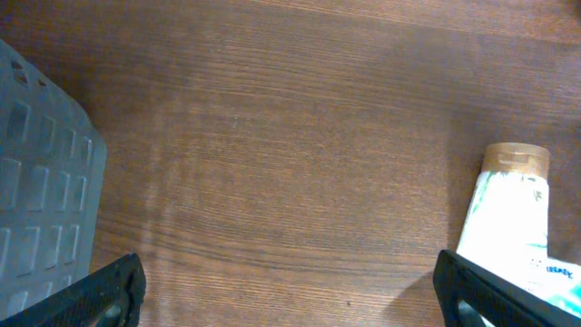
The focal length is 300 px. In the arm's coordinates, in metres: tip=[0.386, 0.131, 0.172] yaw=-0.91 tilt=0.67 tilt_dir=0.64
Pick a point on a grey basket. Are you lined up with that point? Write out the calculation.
Grey basket: at (53, 153)
Going straight down, the gripper lands at: (286, 241)
Gap right in the image ~ -0.162 m
Gap up in the image ~ 0.061 m
Image right, in the arm's axes = (cos(yaw), sin(yaw)) = (cos(-0.91), sin(-0.91)) = (0.614, -0.790)
Image up, in the arm's axes = (-sin(yaw), cos(yaw)) = (0.790, 0.614)
Move = gap right * image right + gap up * image up = -0.162 * (0.614, -0.790) + 0.061 * (0.790, 0.614) = (-0.051, 0.165) m
New position = tip + move = (0.386, 0.131) + (-0.051, 0.165) = (0.335, 0.296) m
Distance to move = sqrt((-0.051)**2 + 0.165**2) = 0.173 m
Lined up (within 0.02 m)? 0.173 >= 0.02, so no
